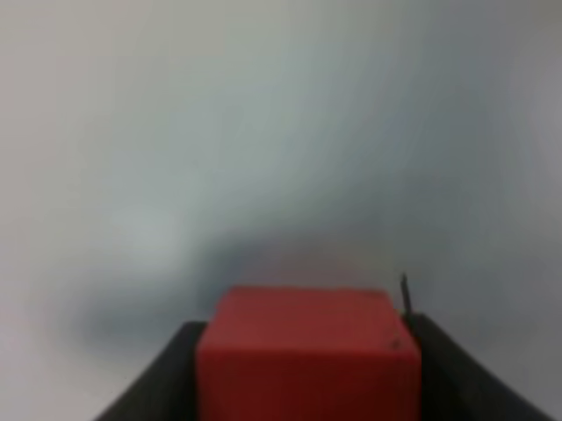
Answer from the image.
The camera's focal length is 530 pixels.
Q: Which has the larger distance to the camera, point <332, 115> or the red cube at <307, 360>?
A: point <332, 115>
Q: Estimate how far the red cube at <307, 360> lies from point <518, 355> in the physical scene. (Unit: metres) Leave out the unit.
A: 0.038
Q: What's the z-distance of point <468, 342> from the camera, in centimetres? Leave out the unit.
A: 13.2
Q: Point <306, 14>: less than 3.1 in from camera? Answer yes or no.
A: No
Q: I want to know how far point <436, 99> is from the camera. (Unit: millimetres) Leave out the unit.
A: 127
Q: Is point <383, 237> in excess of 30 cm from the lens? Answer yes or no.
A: No
